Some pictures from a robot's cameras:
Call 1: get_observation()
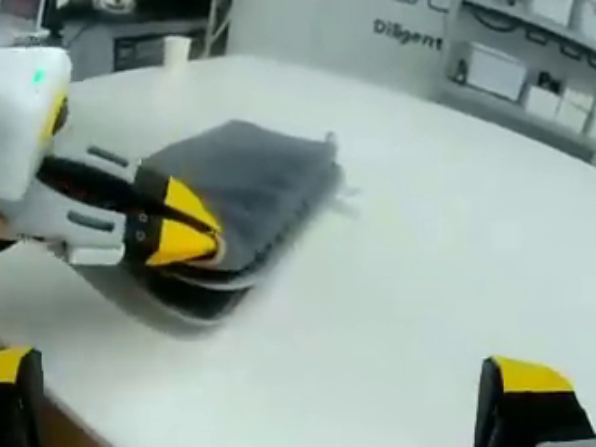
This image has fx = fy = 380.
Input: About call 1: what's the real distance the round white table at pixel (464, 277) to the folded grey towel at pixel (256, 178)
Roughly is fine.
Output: 9 inches.
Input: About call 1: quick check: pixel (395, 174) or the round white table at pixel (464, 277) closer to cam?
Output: The round white table at pixel (464, 277).
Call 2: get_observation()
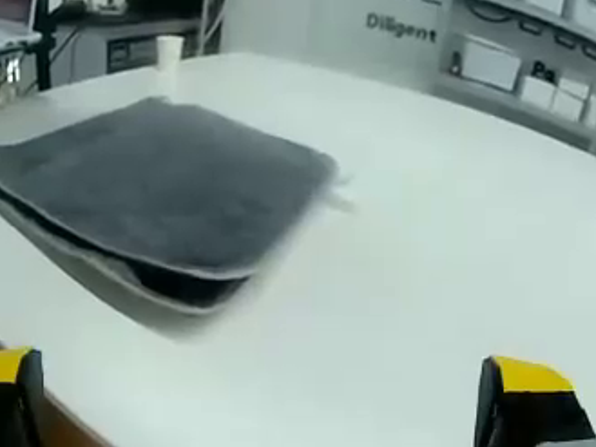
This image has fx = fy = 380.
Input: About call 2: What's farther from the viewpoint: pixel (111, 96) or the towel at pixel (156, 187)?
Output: Pixel (111, 96).
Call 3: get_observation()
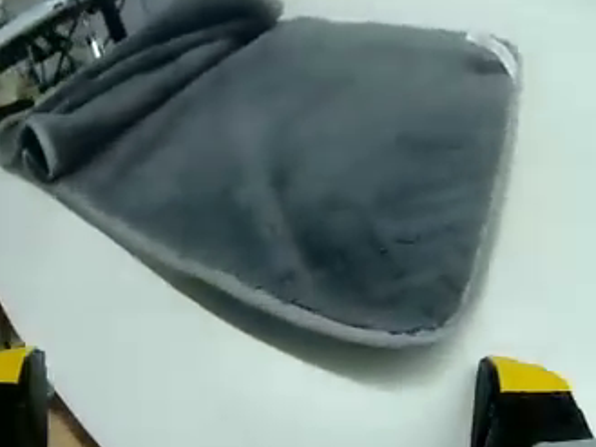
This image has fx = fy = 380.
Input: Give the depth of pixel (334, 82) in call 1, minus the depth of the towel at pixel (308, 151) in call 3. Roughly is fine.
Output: 34 inches.
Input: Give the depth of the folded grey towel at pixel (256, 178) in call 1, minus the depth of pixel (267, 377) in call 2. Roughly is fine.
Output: 6 inches.
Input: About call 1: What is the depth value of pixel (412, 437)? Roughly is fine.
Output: 8 inches.
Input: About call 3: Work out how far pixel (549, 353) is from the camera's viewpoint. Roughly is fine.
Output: 5 inches.
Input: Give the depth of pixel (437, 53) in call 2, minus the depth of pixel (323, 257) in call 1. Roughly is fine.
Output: 62 inches.
